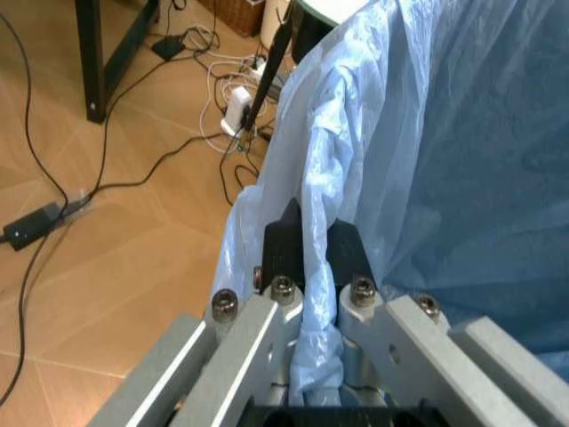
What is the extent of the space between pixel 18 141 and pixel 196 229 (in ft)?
1.97

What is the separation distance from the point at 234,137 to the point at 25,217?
29.73 inches

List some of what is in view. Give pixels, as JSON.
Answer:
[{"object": "bag", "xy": [427, 132]}]

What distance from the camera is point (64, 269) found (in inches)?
30.76

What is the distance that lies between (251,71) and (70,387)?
4.497ft

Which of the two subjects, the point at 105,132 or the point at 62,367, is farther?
the point at 105,132

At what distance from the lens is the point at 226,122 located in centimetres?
130.4

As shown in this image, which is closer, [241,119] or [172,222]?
[172,222]

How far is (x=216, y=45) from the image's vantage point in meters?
1.65

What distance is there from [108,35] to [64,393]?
1223 millimetres

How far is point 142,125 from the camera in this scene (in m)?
1.14

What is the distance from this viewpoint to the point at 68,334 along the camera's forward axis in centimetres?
71.1

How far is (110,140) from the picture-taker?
105.2 cm

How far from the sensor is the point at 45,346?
683 millimetres

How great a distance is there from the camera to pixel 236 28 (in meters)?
1.81

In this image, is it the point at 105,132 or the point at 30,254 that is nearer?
the point at 30,254

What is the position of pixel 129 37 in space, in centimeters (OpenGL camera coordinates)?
(-68.7, 59.6, -127.0)

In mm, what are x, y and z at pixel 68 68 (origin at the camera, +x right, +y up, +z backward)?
(-869, 446, -1152)
